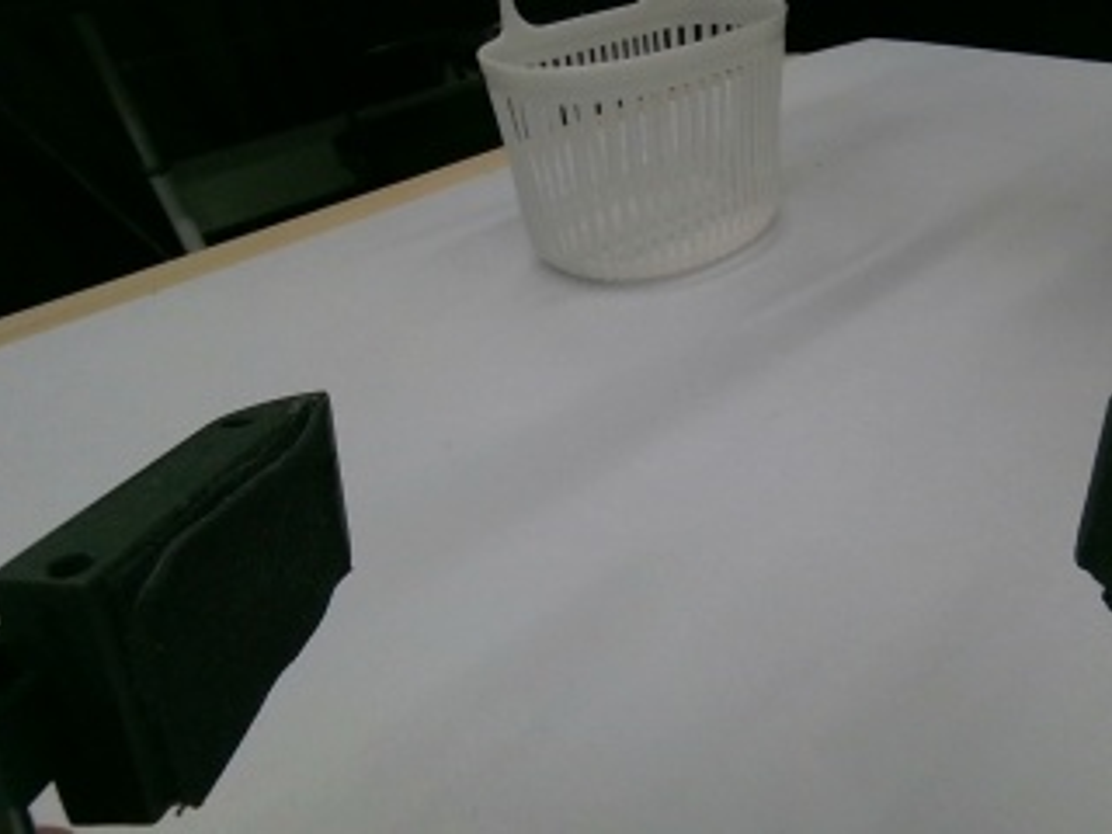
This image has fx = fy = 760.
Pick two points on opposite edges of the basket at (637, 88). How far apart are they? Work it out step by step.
Actual size ≈ 11.9 cm
Edges: (505, 140), (776, 140)
Size in the image = 776 - 505 = 271 px
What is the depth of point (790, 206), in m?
0.39
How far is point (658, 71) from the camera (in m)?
0.29
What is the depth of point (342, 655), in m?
0.20
